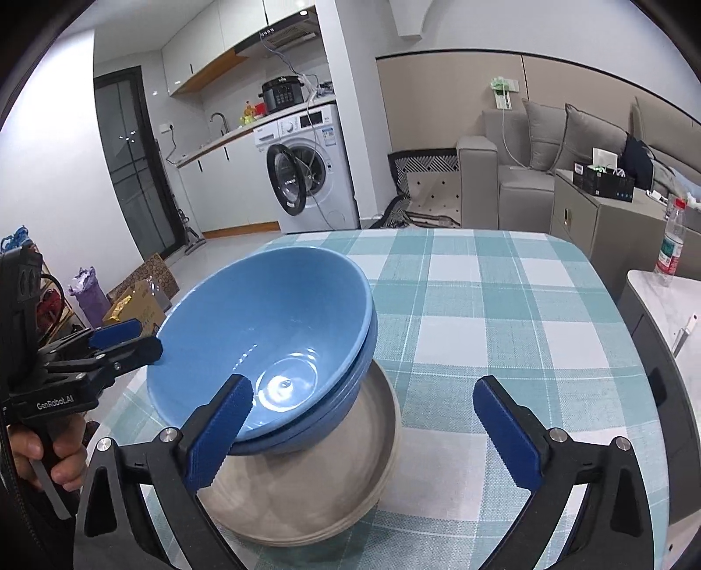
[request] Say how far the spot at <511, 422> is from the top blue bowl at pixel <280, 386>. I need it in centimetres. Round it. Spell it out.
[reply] Nineteen centimetres.
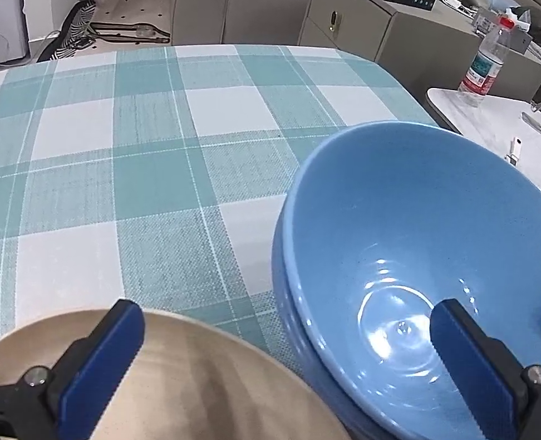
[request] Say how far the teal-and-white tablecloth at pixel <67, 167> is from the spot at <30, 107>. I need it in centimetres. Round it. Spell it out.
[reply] Eleven centimetres.
